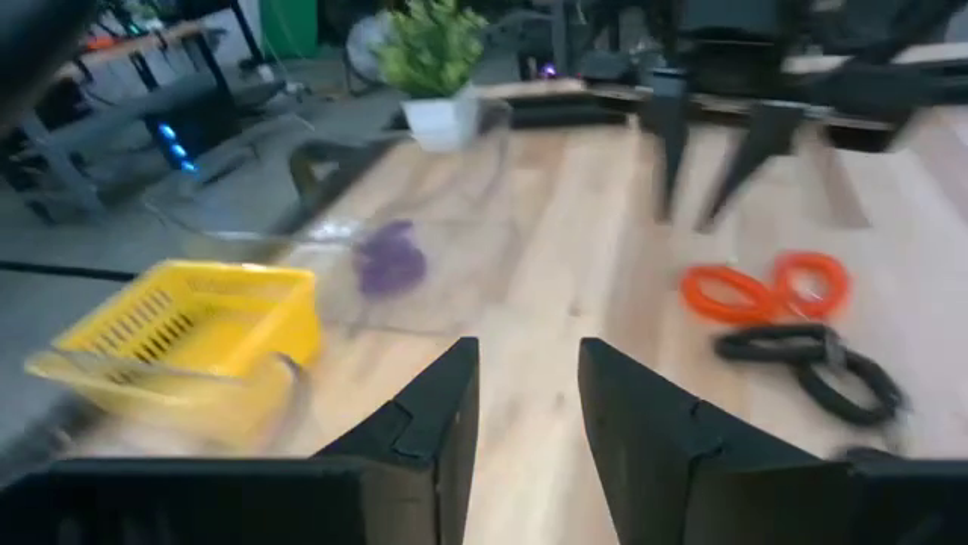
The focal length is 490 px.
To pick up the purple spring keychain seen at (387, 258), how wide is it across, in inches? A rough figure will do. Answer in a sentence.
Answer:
The span of the purple spring keychain seen at (387, 258) from edge to edge is 2 inches.
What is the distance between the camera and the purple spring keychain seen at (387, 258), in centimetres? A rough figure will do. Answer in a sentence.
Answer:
Along the camera's viewing axis, the purple spring keychain seen at (387, 258) is 42 centimetres out.
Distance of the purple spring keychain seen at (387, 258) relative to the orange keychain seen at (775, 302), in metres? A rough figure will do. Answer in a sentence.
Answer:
Going straight from the orange keychain seen at (775, 302) to the purple spring keychain seen at (387, 258) covers 0.29 metres.
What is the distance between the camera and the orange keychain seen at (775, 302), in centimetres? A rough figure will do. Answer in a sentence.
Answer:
In camera coordinates, the orange keychain seen at (775, 302) has a depth of 31 centimetres.
